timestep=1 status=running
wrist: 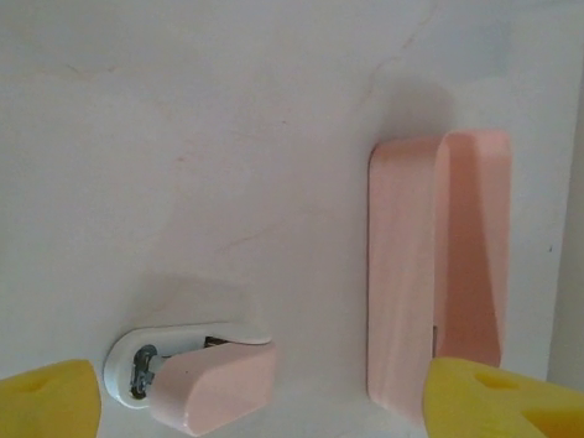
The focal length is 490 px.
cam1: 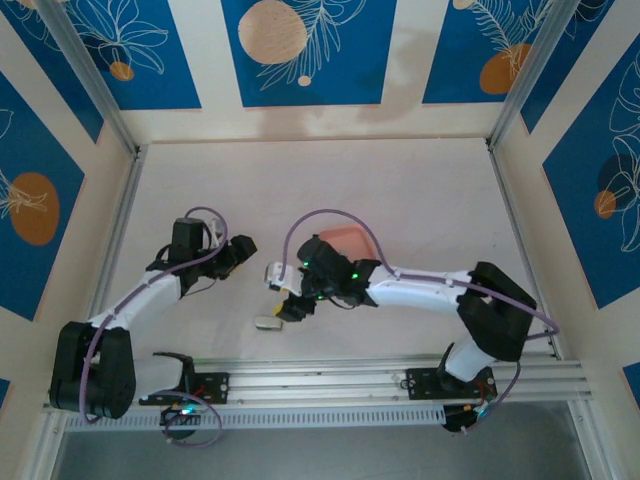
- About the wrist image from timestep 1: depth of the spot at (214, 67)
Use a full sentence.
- In camera coordinates, the spot at (214, 67) has a depth of 194 millimetres.
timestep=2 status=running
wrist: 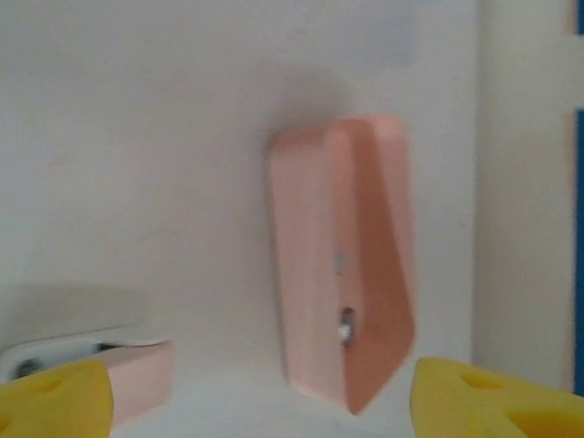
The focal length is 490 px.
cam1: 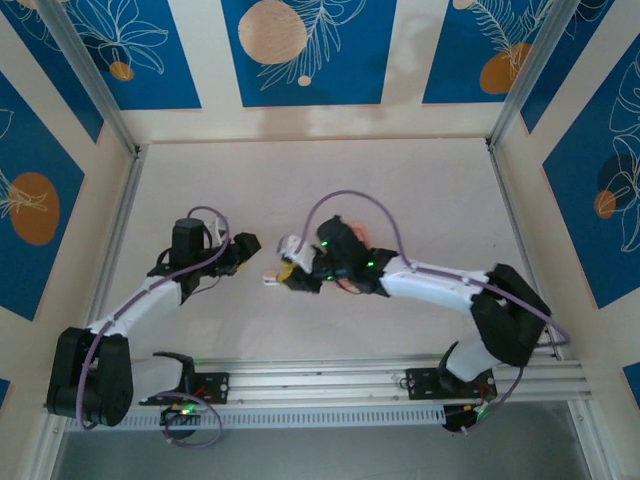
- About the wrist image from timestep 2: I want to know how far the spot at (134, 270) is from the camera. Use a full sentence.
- The range from the camera to the spot at (134, 270) is 208 millimetres.
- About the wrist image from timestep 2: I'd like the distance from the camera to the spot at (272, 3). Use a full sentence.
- Measured from the camera, the spot at (272, 3) is 294 millimetres away.
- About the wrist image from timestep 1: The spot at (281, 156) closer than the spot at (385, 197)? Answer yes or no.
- Yes.
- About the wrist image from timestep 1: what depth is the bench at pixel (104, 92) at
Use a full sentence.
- The camera is separated from the bench at pixel (104, 92) by 157 millimetres.
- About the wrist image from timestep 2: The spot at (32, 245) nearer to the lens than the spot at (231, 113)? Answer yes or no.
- Yes.
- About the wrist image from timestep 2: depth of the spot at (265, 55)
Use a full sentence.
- The camera sees the spot at (265, 55) at a depth of 289 millimetres.
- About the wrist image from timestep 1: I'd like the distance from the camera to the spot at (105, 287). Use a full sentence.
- Seen from the camera, the spot at (105, 287) lies at a depth of 165 millimetres.
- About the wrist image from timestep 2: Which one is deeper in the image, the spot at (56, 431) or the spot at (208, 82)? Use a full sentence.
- Given the spot at (208, 82) and the spot at (56, 431), the farther one from the lens is the spot at (208, 82).
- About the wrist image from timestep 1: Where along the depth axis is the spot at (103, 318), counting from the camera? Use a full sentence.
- Seen from the camera, the spot at (103, 318) lies at a depth of 165 millimetres.
